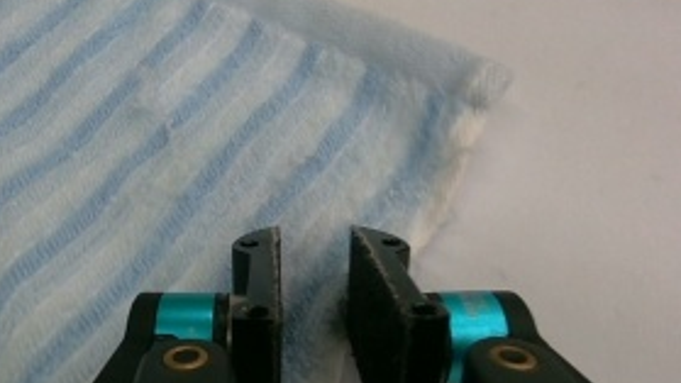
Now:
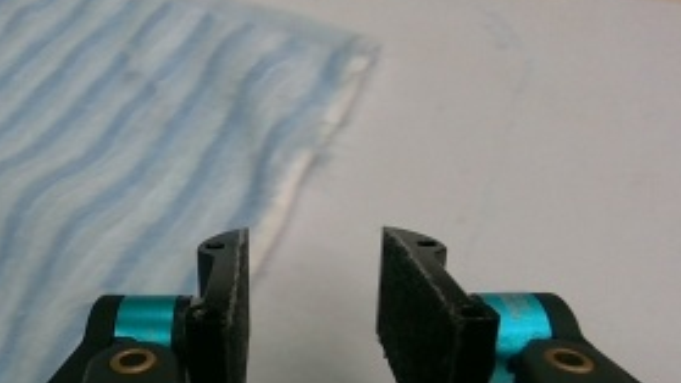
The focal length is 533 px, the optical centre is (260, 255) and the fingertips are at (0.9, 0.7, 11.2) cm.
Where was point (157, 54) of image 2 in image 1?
[178, 83]
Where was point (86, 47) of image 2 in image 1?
[84, 57]
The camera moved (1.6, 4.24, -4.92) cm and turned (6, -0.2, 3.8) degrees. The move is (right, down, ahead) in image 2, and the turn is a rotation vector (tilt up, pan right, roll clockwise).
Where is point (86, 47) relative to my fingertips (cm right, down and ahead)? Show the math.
Same point in image 1: (84, 57)
Lens distortion: small
Without the rotation = (84, 57) rotated by (-6, 0.2, -3.8) degrees = (81, 130)
Shift in y = 130 − 47 = 83 px
Pixels from centre = 130 − 255 = -125 px
Depth = (focal length × move down − pixels from centre × move ahead) / shift = (533 × 4.24 − (-125) × (-4.92)) / 83 = (2259.92 − 615) / 83 = 1644.92 / 83 = 19.8 cm
Right of the camera = (x − centre x) × depth / focal length = (86 − 260) × 19.8 / 533 = -6.5 cm
Down from the camera = (y − centre y) × depth / focal length = (47 − 255) × 19.8 / 533 = -7.7 cm
From the fingertips = (right, down, depth) − fingertips = (-6.5, -7.7, 19.8) − (0.9, 0.7, 11.2) = (-7.4, -8.4, 8.6) cm
Between the fingers? no
